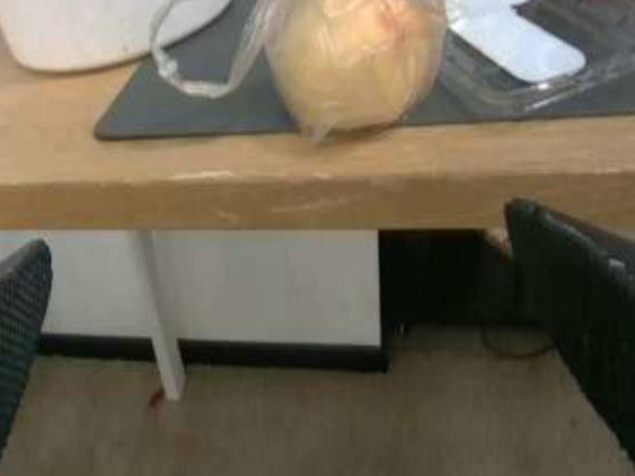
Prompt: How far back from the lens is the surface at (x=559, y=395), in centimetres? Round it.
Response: ~109 cm

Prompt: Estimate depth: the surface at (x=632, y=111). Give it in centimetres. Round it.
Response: ~26 cm

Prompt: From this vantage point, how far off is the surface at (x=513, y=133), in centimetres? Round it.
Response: ~26 cm

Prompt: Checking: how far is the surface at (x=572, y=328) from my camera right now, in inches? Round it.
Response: ~4 in

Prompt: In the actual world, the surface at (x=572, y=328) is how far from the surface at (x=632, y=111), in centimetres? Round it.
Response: ~19 cm

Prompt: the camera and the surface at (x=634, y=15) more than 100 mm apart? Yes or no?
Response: Yes

